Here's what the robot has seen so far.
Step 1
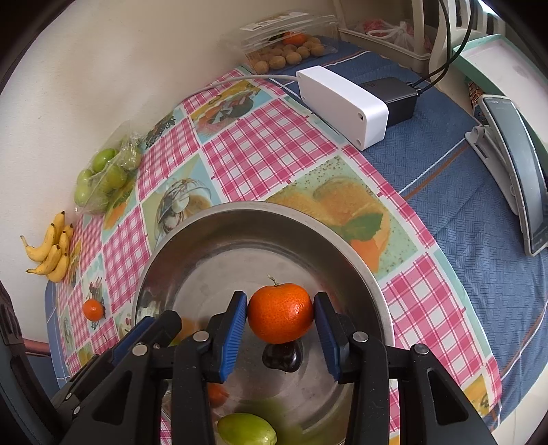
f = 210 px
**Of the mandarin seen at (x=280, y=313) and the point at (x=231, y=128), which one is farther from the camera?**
It would be the point at (x=231, y=128).

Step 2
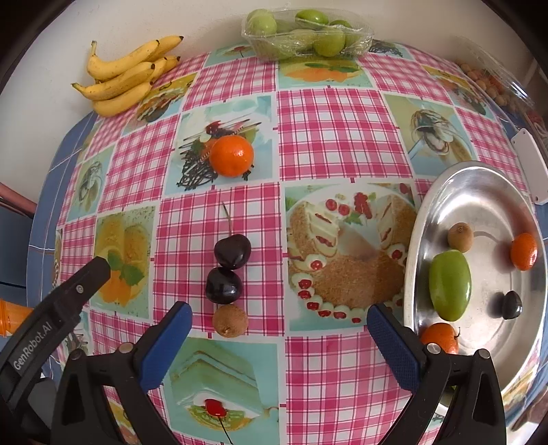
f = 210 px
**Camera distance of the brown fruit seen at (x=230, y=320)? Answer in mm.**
About 134 millimetres from the camera.

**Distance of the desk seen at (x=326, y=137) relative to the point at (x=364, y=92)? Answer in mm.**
approx 92 millimetres

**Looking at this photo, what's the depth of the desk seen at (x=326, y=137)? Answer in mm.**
It's roughly 180 millimetres from the lens.

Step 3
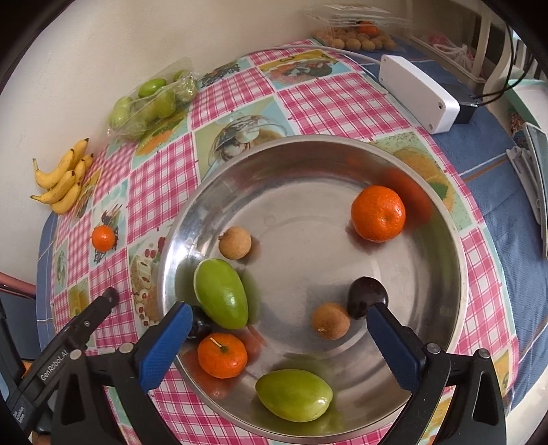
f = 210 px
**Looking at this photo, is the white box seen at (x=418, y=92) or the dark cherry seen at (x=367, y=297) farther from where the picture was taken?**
The white box is more distant.

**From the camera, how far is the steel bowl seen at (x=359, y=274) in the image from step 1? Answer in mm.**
Maybe 122 millimetres.

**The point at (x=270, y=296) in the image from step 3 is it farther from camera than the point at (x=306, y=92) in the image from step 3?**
No.

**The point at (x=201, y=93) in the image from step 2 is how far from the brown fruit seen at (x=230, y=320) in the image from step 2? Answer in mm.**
The distance is about 276 millimetres.

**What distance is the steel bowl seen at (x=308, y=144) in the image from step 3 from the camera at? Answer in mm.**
157 millimetres, roughly.

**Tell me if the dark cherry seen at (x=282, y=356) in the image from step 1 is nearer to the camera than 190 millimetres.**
Yes.

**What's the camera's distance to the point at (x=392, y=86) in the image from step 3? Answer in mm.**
Somewhere near 180 millimetres.

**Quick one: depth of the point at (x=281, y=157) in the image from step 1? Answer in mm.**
207 millimetres or so.

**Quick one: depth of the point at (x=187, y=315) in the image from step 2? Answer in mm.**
102 millimetres or so.

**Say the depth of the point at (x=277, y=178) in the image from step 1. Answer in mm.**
199 millimetres from the camera.

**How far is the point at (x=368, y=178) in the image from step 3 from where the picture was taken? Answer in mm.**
It's 155 millimetres away.

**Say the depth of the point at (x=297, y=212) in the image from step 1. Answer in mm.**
I'd estimate 146 millimetres.

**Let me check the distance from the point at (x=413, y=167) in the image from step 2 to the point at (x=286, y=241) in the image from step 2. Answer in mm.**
I'd say 141 millimetres.

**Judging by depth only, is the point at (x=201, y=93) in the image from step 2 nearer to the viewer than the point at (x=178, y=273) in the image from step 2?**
No.

